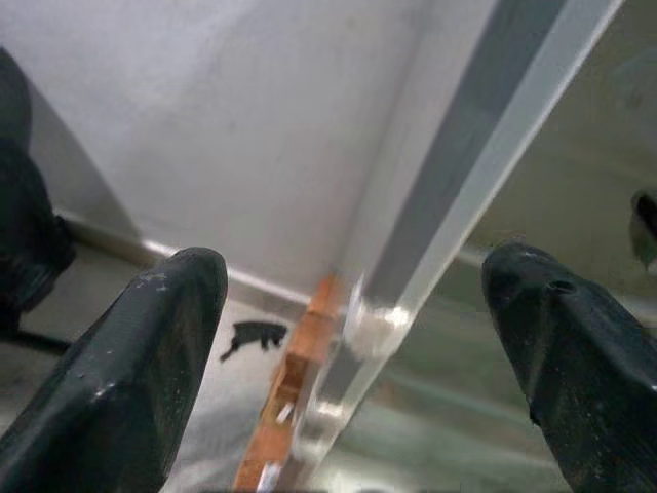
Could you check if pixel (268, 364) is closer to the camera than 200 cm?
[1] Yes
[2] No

1

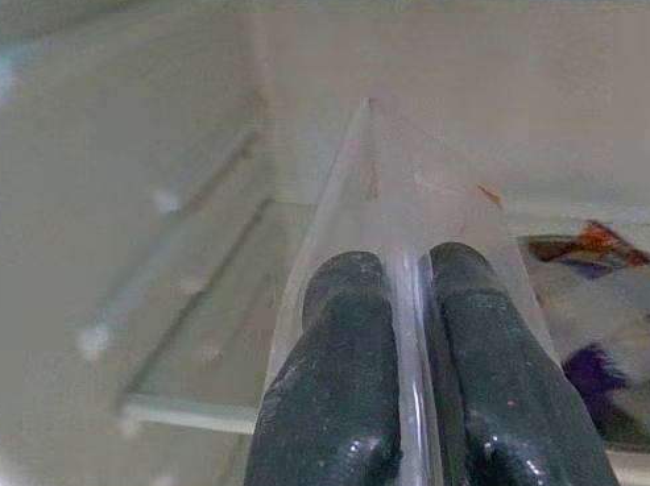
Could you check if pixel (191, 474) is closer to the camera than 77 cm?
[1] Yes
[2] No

1

